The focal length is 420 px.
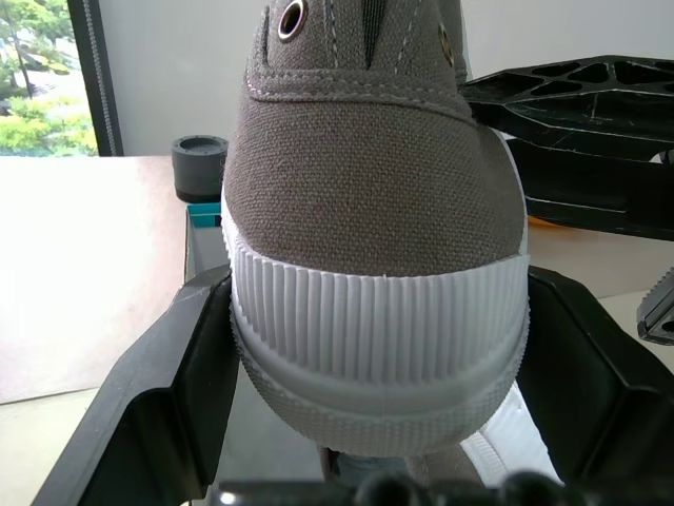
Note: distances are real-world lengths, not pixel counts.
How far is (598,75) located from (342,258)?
8.1 cm

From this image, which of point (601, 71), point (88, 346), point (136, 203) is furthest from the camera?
point (136, 203)

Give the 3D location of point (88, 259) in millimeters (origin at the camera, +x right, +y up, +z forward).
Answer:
(-212, -4, 356)

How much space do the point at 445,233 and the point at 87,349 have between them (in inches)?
11.41

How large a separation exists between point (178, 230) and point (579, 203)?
38.1 centimetres

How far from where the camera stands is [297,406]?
7.1 centimetres

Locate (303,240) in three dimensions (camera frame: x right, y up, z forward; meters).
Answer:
(-0.005, 0.002, 0.067)

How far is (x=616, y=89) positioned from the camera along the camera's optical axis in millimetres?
84

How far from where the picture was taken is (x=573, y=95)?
85 millimetres

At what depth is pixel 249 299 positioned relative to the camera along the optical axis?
0.234 ft

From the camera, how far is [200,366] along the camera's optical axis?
68 mm

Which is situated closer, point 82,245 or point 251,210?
point 251,210

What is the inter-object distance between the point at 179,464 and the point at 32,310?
1.003 ft

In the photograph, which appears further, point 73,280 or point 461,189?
point 73,280

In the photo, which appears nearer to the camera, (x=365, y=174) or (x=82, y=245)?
(x=365, y=174)

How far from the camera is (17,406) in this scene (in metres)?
0.237

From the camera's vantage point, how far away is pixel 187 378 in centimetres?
6.3

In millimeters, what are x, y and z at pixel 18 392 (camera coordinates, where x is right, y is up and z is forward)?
(-189, -82, 244)

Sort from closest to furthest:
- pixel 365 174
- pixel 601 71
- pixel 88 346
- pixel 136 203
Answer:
pixel 365 174 < pixel 601 71 < pixel 88 346 < pixel 136 203

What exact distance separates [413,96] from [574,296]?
0.047 m

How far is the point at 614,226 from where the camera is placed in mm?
106

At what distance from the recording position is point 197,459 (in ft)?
0.218

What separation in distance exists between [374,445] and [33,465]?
0.747ft
